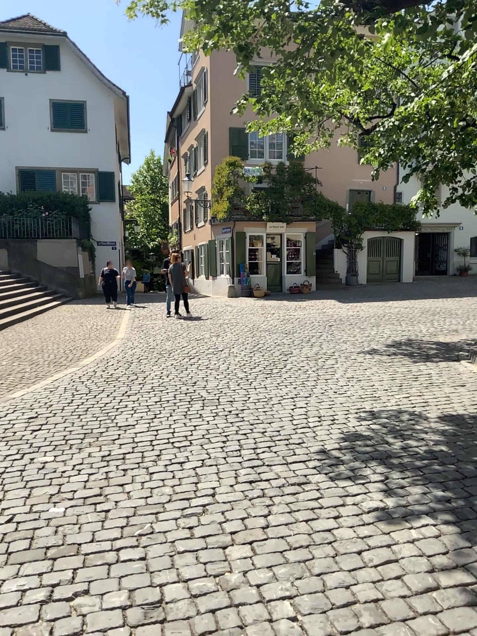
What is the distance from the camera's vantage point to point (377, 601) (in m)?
2.43

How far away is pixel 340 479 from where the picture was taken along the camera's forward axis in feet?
12.2

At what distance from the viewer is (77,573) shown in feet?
8.81

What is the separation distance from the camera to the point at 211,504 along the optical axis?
3.40 meters

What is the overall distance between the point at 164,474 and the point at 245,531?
1.03 metres

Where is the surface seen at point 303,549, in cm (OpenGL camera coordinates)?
(34, -126, -286)

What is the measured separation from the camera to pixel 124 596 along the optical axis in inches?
98.6

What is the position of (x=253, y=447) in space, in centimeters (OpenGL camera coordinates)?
(11, -107, -430)

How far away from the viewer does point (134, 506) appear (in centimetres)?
340

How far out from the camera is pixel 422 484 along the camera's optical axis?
360cm

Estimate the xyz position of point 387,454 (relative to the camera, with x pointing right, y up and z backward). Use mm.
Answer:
(1138, -1064, -4062)

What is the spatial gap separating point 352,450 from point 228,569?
69.7 inches

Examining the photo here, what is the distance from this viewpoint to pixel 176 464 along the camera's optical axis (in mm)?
4051

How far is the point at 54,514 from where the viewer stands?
3.31 m
